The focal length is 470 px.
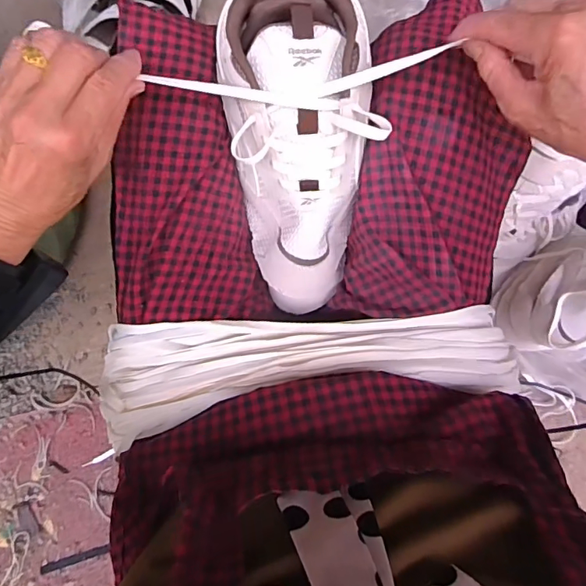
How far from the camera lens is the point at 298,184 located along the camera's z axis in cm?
37.2

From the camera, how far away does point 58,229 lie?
730 millimetres

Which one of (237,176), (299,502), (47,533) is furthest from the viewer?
(47,533)

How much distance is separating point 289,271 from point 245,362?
0.270 feet

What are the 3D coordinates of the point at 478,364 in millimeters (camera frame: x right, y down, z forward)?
(146, 56, 374)

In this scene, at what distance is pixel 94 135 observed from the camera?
0.281 m

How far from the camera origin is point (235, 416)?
0.333 metres

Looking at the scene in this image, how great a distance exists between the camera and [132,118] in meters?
0.371

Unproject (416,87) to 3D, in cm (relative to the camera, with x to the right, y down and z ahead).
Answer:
(9.5, -15.9, 36.6)

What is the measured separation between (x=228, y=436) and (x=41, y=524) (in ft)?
2.038

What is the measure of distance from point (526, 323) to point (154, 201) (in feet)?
1.845

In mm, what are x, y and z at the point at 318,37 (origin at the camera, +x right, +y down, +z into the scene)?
(18, -185, 342)

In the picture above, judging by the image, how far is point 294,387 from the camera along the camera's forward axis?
336mm

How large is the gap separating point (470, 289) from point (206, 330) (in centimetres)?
21.8

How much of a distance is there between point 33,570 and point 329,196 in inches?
30.18

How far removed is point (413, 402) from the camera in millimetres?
333

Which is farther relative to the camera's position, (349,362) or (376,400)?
(349,362)

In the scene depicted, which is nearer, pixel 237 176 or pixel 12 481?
pixel 237 176

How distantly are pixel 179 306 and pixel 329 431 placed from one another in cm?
16.2

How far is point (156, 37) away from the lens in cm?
36.5

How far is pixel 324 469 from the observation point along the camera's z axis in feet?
0.905

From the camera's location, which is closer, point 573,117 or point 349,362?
point 573,117

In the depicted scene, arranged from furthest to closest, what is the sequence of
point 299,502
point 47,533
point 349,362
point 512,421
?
1. point 47,533
2. point 349,362
3. point 512,421
4. point 299,502
